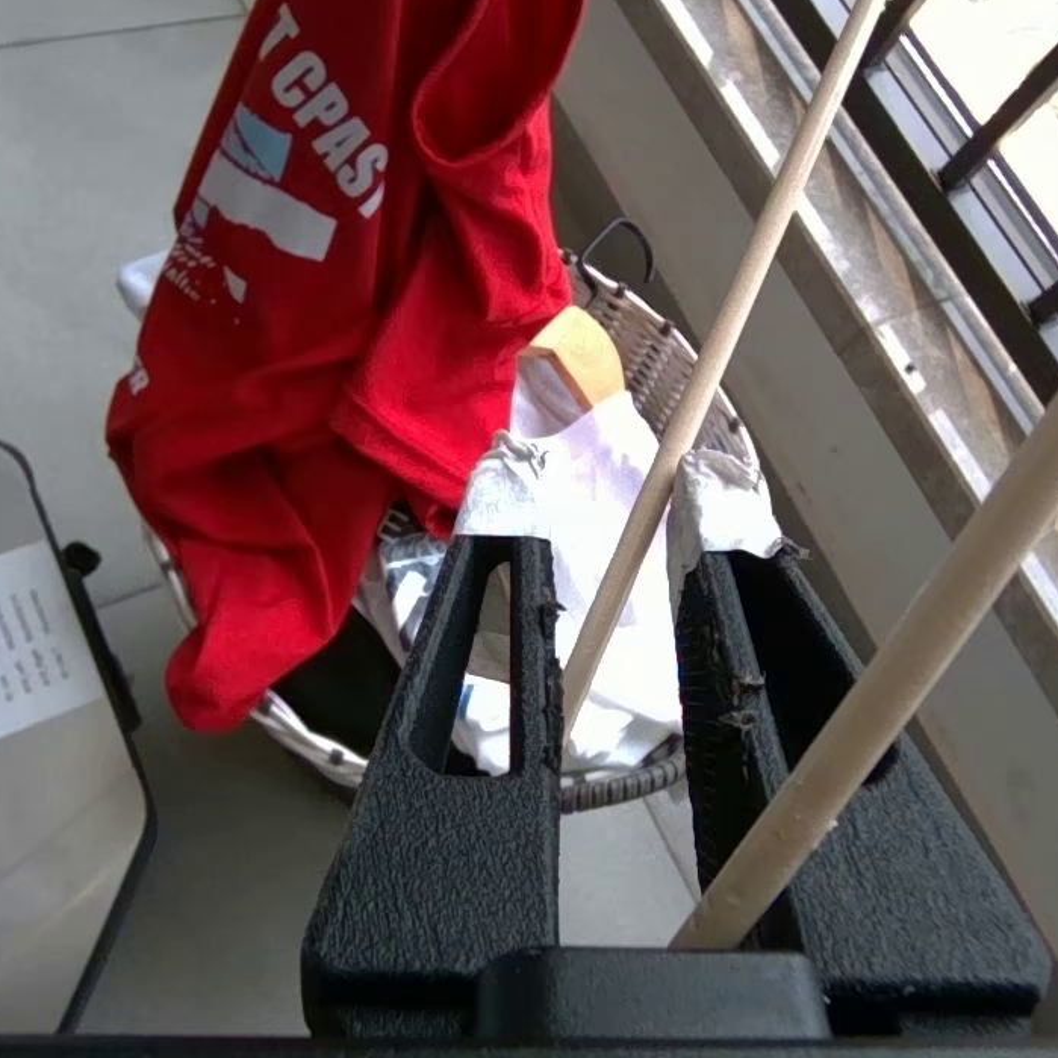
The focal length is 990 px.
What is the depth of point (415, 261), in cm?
44.8
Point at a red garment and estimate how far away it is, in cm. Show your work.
Location: (364, 283)
Edge pixels: (162, 274), (509, 387)
Span in the image = √((509 − 162)² + (387 − 274)²) = 365 px
Actual span ≈ 18.1 cm
Distance = focal length × actual span / span in the image = 990 × 18.1 / 365 = 49.1 cm
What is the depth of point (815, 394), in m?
0.865
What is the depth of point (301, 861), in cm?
77.8
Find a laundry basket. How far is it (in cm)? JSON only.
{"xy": [653, 348], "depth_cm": 65.2}
